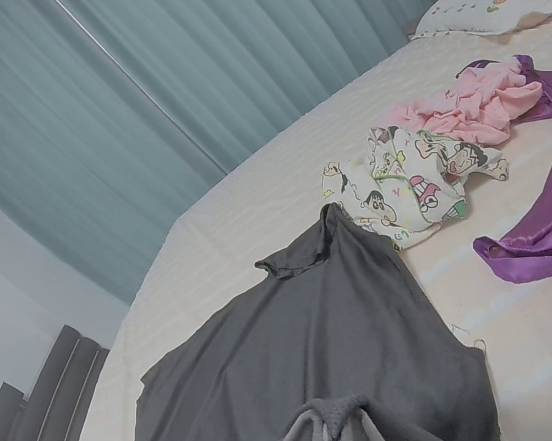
What is the depth value of pixel x=237, y=309? [centimetres] 49.3 cm
I'd like to know which is nearer the camera: pixel x=550, y=365 or pixel x=445, y=291. pixel x=550, y=365
Give me the range from the camera to pixel x=217, y=132. [centimetres] 171.7 cm
Distance, pixel x=144, y=198 to pixel x=445, y=291? [centimetres] 209.3 cm
Checking: how far is pixel x=144, y=198 from my camera right now? [centimetres] 200.7 cm
